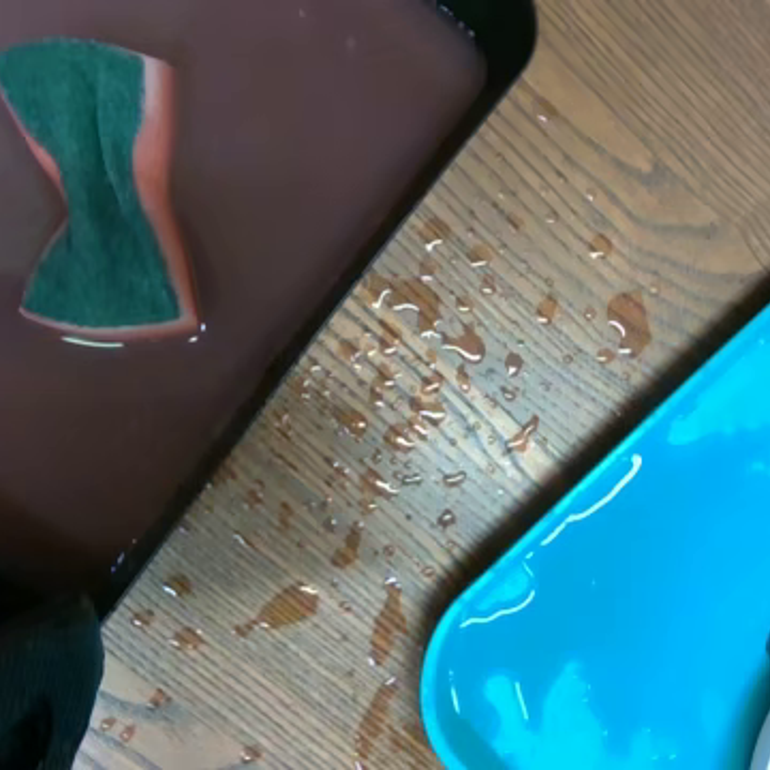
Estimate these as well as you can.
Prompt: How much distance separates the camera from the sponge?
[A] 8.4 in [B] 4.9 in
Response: A

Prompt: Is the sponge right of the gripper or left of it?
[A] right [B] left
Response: B

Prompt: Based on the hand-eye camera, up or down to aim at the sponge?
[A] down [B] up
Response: B

